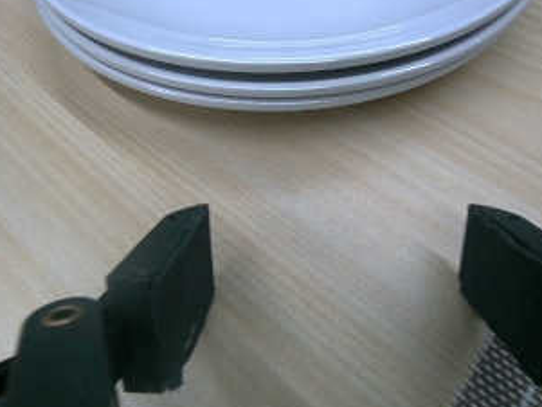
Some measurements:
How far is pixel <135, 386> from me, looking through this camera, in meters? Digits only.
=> 0.068
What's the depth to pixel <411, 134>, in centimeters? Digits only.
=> 12.8
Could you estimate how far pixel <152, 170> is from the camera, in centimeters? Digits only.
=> 13.3
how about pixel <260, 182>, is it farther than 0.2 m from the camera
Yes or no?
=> no
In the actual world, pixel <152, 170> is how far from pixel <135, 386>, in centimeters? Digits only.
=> 7.9
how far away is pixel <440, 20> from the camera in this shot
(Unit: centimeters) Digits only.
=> 11.3
